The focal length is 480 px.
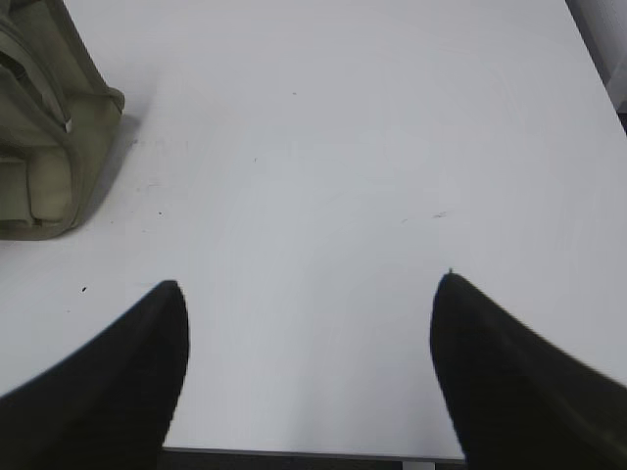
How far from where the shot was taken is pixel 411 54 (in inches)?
19.79

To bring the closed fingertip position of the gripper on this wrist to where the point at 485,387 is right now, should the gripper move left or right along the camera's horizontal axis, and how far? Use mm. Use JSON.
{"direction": "right", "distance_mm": 33}

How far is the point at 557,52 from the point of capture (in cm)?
50.3

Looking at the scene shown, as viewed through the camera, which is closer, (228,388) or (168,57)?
(228,388)

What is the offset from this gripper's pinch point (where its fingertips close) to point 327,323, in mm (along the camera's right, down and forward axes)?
(10, 51, 222)

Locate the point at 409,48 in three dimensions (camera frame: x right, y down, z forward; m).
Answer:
(0.099, -0.178, 0.507)

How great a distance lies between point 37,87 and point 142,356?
30.6cm

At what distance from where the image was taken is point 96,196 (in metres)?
0.41

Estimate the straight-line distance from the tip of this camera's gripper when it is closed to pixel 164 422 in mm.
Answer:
40

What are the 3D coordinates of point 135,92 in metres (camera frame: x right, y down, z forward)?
(-0.176, -0.122, 0.473)

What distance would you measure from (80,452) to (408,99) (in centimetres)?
44.2

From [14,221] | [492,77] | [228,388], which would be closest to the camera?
[228,388]

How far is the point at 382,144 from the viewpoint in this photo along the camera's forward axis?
1.428 ft

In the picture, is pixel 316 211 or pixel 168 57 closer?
pixel 316 211

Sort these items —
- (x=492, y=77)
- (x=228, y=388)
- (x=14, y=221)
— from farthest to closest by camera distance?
1. (x=492, y=77)
2. (x=14, y=221)
3. (x=228, y=388)

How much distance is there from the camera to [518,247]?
0.38 meters

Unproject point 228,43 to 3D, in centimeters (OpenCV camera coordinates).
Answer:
(-9.2, -18.5, 51.3)

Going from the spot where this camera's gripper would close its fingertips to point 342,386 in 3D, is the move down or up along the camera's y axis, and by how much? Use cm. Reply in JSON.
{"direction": "down", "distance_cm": 8.7}

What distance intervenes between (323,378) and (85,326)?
0.17 m

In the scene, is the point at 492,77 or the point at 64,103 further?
the point at 492,77

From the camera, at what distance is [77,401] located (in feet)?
0.23

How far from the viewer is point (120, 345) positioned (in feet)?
0.29

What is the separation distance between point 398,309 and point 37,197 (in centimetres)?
29.1

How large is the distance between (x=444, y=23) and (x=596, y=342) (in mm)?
360

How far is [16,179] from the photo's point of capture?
379 millimetres

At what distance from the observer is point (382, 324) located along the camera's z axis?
0.34m

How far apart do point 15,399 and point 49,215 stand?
1.150 feet
